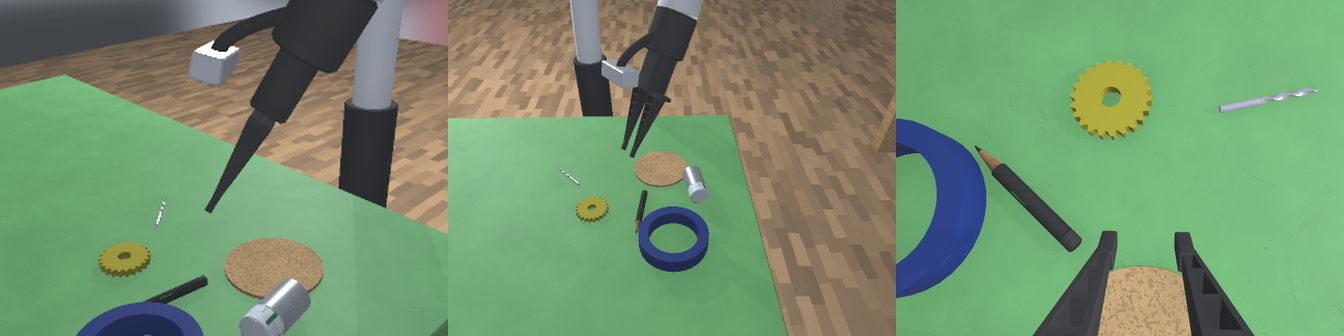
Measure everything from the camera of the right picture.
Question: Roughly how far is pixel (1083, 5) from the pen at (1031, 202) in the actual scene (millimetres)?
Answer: 146mm

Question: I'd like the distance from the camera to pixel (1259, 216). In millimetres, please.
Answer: 178mm

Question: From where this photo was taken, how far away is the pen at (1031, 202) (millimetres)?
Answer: 191mm

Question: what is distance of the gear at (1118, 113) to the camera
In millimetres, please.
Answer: 199mm

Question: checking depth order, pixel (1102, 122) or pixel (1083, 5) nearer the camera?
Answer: pixel (1102, 122)

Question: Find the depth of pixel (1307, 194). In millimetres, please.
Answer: 176mm

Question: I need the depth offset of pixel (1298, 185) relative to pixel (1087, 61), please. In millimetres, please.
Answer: -42mm

